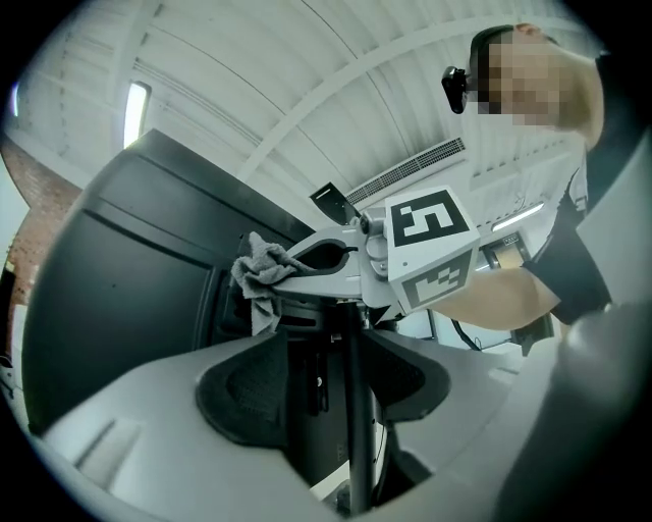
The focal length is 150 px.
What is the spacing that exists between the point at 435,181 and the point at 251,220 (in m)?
1.79

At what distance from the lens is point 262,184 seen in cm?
165.3

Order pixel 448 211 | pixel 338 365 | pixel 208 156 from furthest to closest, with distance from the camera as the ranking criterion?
1. pixel 208 156
2. pixel 338 365
3. pixel 448 211

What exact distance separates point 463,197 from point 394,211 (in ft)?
7.39

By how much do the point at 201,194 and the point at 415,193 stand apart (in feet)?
1.16

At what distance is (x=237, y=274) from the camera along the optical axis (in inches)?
5.62

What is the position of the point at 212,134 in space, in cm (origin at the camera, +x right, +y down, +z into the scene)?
(-107.5, -118.0, 103.0)

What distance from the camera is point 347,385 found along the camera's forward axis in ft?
0.73

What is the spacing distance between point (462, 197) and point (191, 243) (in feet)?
7.88

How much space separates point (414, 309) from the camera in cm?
12.2

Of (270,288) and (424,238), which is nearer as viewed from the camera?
(424,238)

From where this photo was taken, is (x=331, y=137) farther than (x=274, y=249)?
Yes

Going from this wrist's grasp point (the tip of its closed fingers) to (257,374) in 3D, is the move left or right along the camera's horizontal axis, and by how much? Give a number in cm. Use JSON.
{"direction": "left", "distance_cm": 4.1}

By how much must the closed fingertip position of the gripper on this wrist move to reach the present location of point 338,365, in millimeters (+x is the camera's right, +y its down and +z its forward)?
(21, 176, 178)

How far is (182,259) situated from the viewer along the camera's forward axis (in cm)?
18.7

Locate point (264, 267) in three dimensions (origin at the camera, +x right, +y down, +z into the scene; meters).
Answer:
(-0.057, 0.009, 0.140)

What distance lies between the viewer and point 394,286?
0.10 metres

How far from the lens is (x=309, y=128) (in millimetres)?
1157

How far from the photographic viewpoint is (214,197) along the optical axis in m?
0.27

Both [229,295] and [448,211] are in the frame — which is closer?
[448,211]

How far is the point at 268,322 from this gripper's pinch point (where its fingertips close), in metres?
0.08

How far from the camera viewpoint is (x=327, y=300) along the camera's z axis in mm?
145

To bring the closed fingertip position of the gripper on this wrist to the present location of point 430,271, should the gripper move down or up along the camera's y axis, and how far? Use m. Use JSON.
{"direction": "up", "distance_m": 0.044}

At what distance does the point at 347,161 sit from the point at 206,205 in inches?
63.43

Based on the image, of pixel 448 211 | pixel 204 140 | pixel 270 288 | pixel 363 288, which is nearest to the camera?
pixel 448 211

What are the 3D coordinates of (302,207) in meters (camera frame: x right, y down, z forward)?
(-0.320, -0.694, 2.055)

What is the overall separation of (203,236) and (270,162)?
1.59 metres
